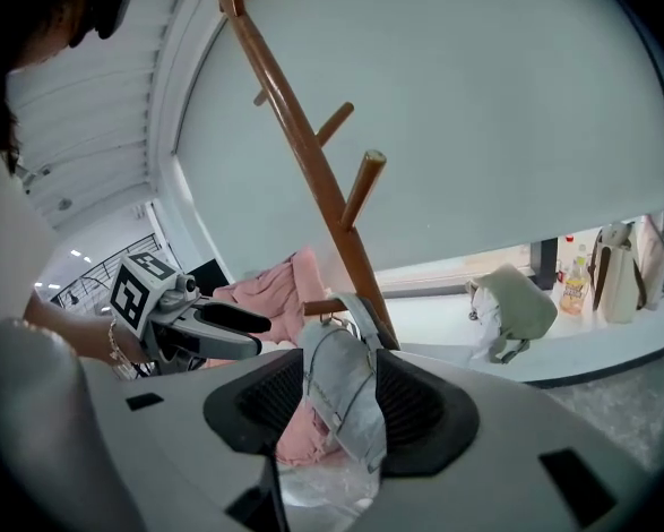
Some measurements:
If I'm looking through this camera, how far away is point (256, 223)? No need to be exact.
Approximately 1122mm
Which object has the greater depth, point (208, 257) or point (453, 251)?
Point (208, 257)
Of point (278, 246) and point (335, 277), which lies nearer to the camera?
Point (335, 277)
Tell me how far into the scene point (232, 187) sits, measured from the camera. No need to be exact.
Approximately 1085mm
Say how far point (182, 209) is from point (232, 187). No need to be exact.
Approximately 1107mm
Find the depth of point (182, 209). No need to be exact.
Approximately 1565mm
